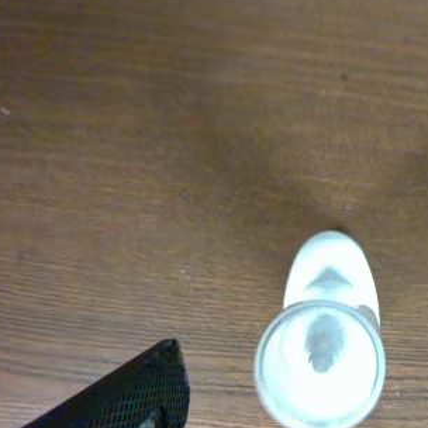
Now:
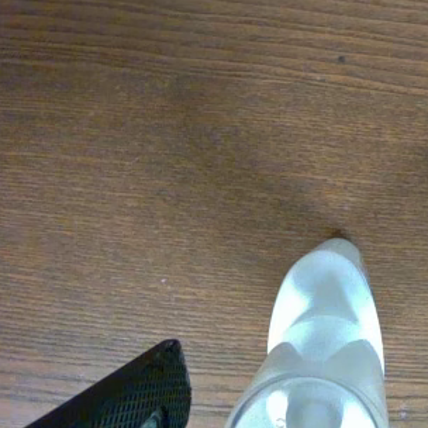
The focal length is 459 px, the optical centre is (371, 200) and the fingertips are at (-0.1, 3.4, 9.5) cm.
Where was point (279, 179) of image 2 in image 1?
[287, 181]
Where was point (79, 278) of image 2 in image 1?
[107, 268]
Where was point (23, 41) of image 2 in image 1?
[61, 59]
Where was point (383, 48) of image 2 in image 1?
[381, 68]
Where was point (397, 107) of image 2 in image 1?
[393, 119]
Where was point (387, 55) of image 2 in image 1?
[384, 74]
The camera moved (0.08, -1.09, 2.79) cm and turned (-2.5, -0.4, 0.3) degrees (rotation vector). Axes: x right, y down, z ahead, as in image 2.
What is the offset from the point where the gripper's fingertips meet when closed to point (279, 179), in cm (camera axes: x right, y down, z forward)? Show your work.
Same point in image 1: (287, 181)
Lens distortion: small
Corrected for the turn = (287, 181) rotated by (2.5, 0.4, -0.3) degrees = (290, 161)
Shift in y = 161 − 179 = -18 px
Pixels from centre = 161 − 200 = -39 px
Depth = (focal length × move down − pixels from centre × move ahead) ÷ shift = (459 × (-1.09) − (-39) × 2.79) ÷ (-18) = (-500.31 − (-108.81)) ÷ (-18) = -391.5 ÷ (-18) = 21.8 cm
Right of the camera = (x − centre x) × depth ÷ focal length = (279 − 371) × 21.8 ÷ 459 = -4.4 cm
Down from the camera = (y − centre y) × depth ÷ focal length = (179 − 200) × 21.8 ÷ 459 = -1.0 cm
From the fingertips = (right, down, depth) − fingertips = (-4.4, -1.0, 21.8) − (-0.1, 3.4, 9.5) = (-4.3, -4.4, 12.3) cm
Is that point where the fingertips would close? no
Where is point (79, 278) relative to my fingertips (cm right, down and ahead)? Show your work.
Same point in image 1: (107, 268)
Lens distortion: small
Corrected for the turn = (107, 268) rotated by (2.5, 0.4, -0.3) degrees = (113, 249)
Shift in x = 113 − 79 = 34 px
Pixels from centre = 113 − 371 = -258 px
Depth = (focal length × move right − pixels from centre × move ahead) ÷ shift = (459 × 0.08 − (-258) × 2.79) ÷ 34 = (36.72 − (-719.82)) ÷ 34 = 756.54 ÷ 34 = 22.3 cm
Right of the camera ≈ -14.4 cm
Down from the camera ≈ 3.8 cm
From the fingertips = (right, down, depth) − fingertips = (-14.4, 3.8, 22.3) − (-0.1, 3.4, 9.5) = (-14.3, 0.4, 12.8) cm
Is that point where the fingertips would close? no
